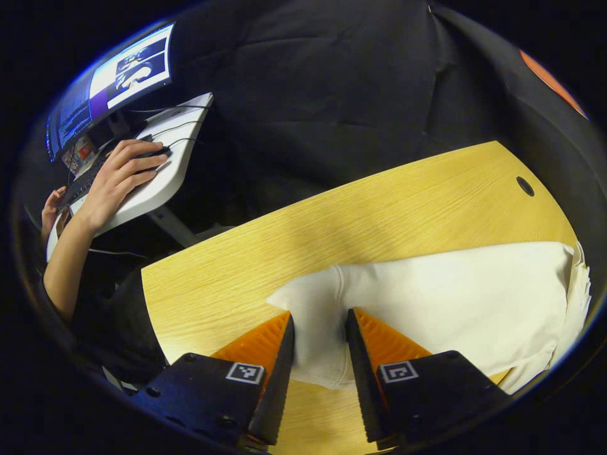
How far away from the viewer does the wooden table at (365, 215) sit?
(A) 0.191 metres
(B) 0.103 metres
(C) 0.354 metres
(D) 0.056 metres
(A) 0.191 metres
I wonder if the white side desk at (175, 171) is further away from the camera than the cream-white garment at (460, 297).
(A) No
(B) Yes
(B) Yes
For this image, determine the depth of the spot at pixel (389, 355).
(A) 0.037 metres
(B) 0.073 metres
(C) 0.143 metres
(B) 0.073 metres
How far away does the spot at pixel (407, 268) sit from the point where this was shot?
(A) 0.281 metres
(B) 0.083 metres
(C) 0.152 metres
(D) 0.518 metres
(C) 0.152 metres
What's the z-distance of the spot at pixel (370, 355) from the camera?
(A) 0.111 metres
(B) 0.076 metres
(B) 0.076 metres
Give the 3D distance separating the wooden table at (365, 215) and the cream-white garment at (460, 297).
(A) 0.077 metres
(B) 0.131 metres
(B) 0.131 metres
